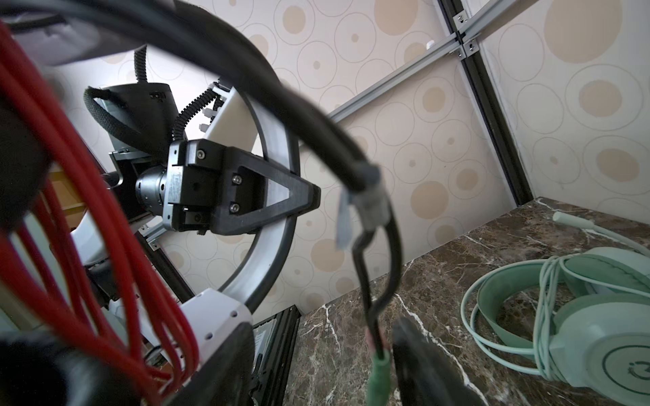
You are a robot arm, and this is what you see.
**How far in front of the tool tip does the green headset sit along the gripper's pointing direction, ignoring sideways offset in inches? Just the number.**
2.9

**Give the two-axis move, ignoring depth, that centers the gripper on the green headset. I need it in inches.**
right: 10.1, then down: 5.2

